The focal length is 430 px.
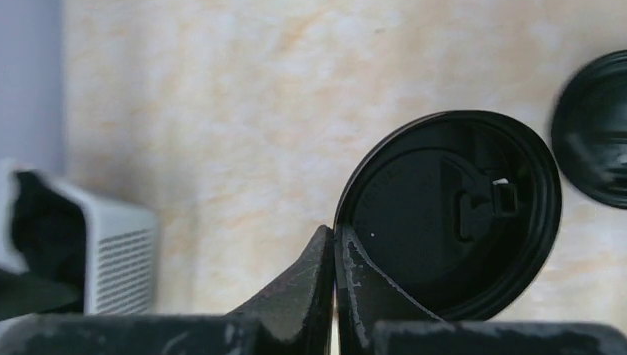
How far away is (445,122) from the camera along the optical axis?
0.153 meters

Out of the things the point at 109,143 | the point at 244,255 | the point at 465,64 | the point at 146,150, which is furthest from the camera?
the point at 109,143

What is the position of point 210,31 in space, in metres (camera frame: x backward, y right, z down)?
(-0.536, -0.125, -0.178)

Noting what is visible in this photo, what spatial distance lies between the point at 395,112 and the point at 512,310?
0.606 ft

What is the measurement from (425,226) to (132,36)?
0.626m

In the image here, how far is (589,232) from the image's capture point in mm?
278

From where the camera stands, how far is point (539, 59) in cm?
29.5

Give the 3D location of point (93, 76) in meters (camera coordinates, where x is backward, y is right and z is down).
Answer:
(-0.743, -0.365, -0.168)

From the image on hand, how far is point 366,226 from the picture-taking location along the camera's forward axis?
0.159 metres

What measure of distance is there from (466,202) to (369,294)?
90mm

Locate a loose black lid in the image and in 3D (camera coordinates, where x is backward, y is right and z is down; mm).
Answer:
(448, 214), at (-162, 52, 14)

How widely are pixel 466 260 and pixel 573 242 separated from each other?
6.69 inches

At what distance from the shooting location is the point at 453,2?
1.099ft

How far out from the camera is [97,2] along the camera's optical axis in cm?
72.4

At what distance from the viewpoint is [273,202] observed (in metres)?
0.476

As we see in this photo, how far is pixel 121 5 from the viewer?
674 mm

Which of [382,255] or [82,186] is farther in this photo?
[82,186]

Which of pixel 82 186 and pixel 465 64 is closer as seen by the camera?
pixel 465 64
